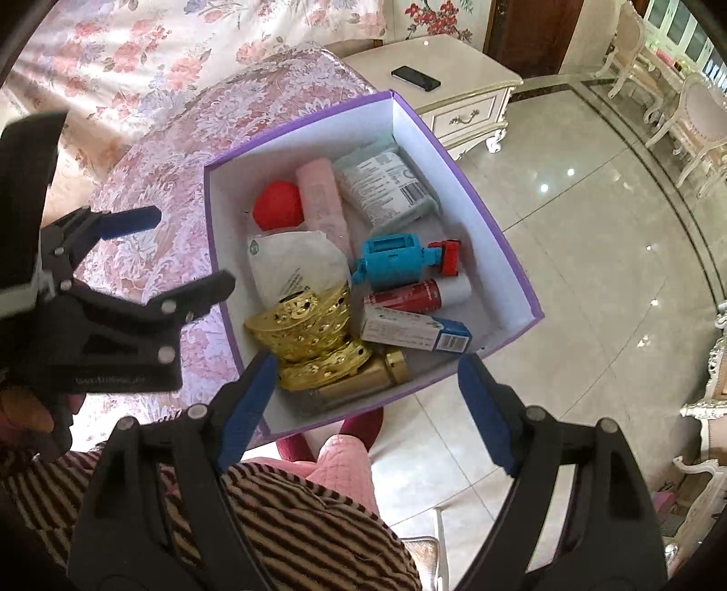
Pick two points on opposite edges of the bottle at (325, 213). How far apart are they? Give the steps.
True size ~ 4.5 cm
Opposite edges: (304, 219), (342, 210)
Size in the image = sqrt((342 - 304)**2 + (219 - 210)**2) = 39 px
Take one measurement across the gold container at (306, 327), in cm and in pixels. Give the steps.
True size ~ 6.0 cm
Opposite edges: (292, 296), (319, 357)
Size in the image = sqrt((319 - 292)**2 + (357 - 296)**2) = 67 px
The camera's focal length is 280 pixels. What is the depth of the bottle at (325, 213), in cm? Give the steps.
Distance = focal length * true size / size in the image = 280 * 4.5 / 39 = 32.3 cm
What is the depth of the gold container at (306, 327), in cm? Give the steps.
Distance = focal length * true size / size in the image = 280 * 6.0 / 67 = 25.1 cm
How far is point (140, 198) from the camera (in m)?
0.43
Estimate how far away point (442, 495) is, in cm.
82.2
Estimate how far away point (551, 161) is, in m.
1.13
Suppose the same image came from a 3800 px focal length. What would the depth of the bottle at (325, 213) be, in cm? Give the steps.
Distance = focal length * true size / size in the image = 3800 * 4.5 / 39 = 438.5 cm
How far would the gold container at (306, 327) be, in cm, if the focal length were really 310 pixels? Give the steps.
Distance = focal length * true size / size in the image = 310 * 6.0 / 67 = 27.8 cm
